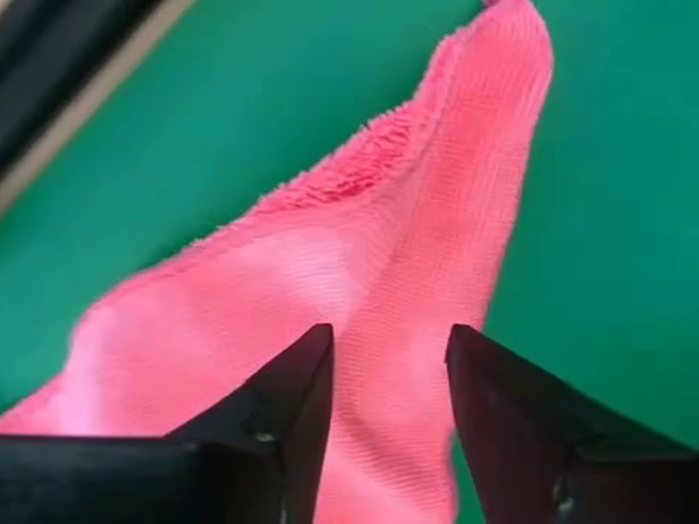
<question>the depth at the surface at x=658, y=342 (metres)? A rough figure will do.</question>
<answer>0.17</answer>
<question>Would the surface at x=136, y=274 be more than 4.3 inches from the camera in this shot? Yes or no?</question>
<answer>yes</answer>
